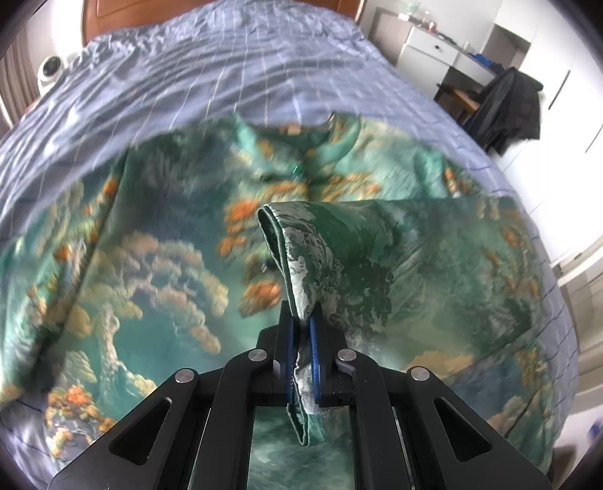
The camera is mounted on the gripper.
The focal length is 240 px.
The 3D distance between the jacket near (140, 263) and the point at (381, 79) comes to 70.7cm.
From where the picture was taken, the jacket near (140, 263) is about 14.8cm away.
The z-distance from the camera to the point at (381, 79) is 52.5cm.
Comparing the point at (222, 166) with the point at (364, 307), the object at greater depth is the point at (222, 166).
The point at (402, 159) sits 23.3cm from the camera.
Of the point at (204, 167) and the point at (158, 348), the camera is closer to the point at (158, 348).
